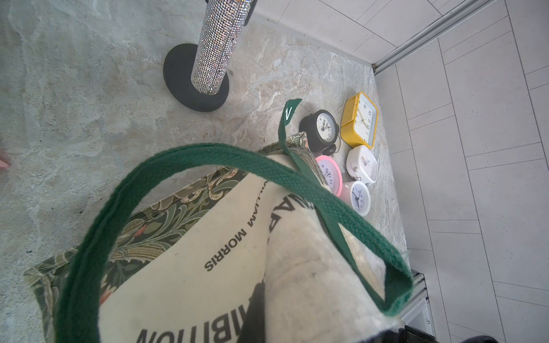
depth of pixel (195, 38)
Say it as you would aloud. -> Thirty-six centimetres
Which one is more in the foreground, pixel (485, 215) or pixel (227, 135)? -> Pixel (227, 135)
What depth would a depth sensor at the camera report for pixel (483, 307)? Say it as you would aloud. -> Fifty-three centimetres
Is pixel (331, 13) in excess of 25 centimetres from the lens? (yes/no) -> Yes
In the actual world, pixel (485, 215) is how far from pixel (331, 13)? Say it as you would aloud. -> Sixty-five centimetres
